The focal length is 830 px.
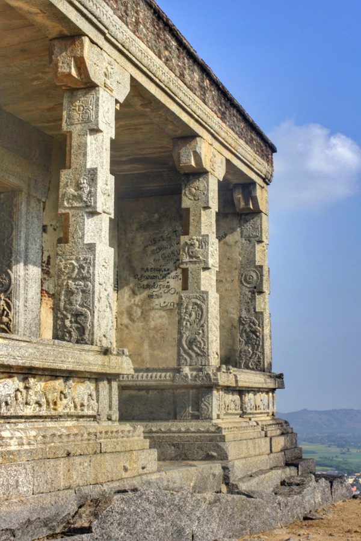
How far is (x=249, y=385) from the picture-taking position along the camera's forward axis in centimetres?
1133

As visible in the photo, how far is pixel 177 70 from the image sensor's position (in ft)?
31.7

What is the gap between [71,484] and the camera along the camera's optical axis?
242 inches

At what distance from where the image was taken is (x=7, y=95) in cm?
952

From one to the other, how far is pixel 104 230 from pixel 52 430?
201 centimetres

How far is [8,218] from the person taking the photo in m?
10.1

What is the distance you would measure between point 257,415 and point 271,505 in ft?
11.5

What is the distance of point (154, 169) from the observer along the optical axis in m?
12.4

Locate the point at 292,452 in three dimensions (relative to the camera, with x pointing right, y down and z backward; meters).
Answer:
(1.65, 2.67, -12.12)

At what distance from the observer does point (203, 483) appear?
851 centimetres

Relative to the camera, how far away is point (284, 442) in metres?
12.0

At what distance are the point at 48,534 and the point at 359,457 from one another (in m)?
40.4

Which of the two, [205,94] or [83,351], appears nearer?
[83,351]

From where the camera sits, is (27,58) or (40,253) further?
(40,253)

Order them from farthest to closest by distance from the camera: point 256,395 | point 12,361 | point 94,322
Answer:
point 256,395 → point 94,322 → point 12,361

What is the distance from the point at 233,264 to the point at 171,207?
4.34 ft

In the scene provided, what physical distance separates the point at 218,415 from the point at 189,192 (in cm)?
282

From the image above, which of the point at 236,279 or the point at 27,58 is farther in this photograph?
the point at 236,279

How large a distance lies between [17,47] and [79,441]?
4057 millimetres

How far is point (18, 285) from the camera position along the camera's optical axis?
32.8 ft

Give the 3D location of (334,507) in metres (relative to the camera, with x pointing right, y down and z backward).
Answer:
(1.91, 2.94, -10.26)

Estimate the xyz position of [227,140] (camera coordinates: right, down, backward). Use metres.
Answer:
(0.64, -1.78, -11.32)

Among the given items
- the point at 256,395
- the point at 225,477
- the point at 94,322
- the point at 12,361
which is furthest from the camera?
the point at 256,395
